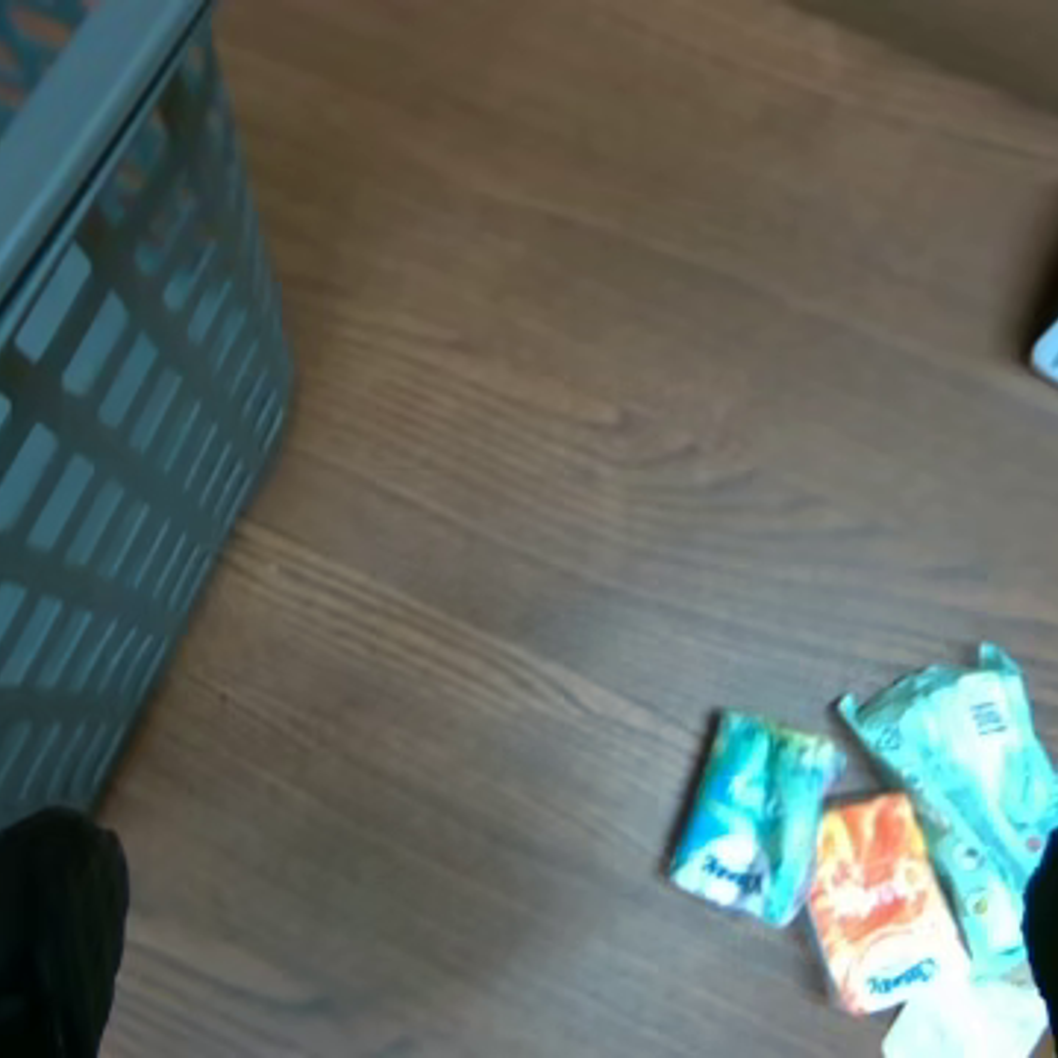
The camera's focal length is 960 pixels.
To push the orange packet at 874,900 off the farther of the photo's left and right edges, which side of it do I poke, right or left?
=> right
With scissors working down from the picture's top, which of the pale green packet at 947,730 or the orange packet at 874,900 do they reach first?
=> the pale green packet
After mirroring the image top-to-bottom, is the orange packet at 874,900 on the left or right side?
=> right
